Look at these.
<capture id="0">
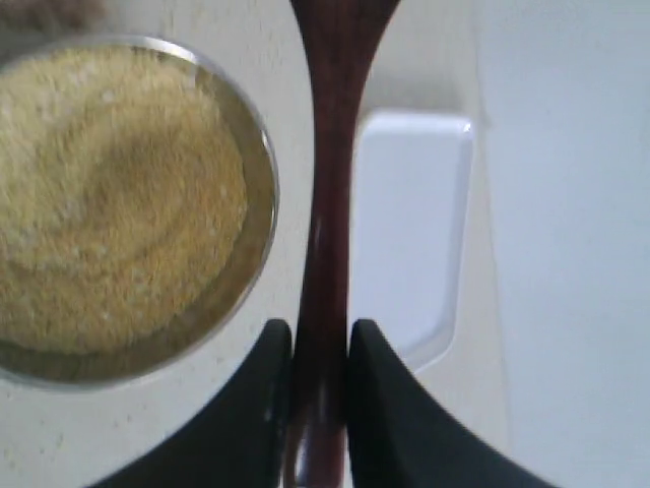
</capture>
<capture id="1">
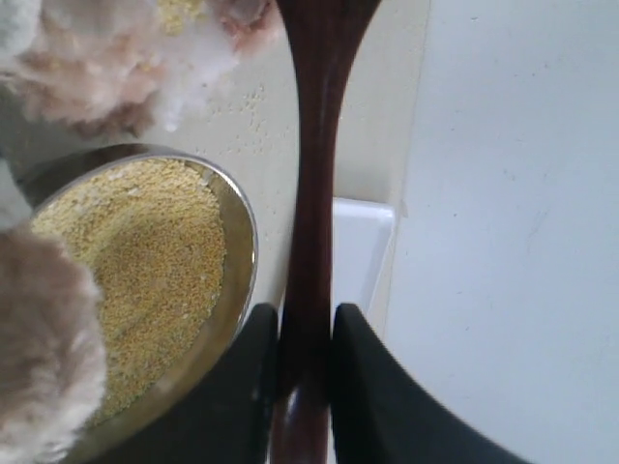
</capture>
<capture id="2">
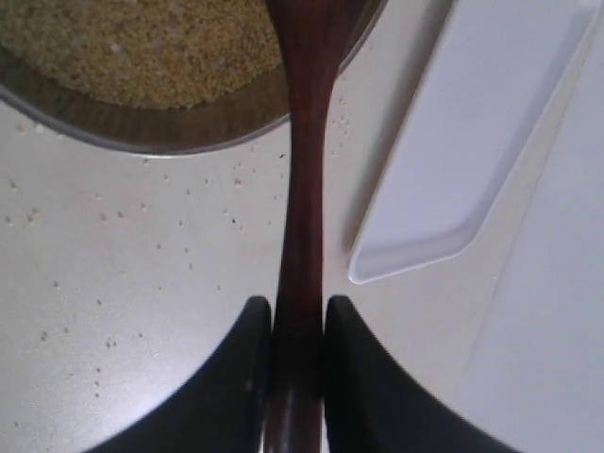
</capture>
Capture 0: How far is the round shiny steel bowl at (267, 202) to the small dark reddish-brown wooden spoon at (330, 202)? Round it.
13 cm
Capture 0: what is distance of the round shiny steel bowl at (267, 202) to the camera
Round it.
23 cm
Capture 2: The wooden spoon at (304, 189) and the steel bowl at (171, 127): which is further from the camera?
the steel bowl
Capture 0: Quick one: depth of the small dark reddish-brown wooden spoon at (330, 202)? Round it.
10 cm
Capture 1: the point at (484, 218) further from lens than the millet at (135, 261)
yes
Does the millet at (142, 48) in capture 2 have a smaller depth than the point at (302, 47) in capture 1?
no
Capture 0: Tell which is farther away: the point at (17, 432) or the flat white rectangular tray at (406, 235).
the flat white rectangular tray at (406, 235)
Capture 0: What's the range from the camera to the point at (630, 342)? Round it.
55 cm
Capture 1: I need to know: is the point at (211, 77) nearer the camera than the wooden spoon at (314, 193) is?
no
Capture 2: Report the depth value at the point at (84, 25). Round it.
12 cm
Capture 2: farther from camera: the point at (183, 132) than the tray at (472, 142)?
no
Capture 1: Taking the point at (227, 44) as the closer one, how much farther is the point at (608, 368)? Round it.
36 cm
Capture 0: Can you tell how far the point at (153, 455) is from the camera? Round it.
7 cm
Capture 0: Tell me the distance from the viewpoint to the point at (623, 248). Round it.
50 cm
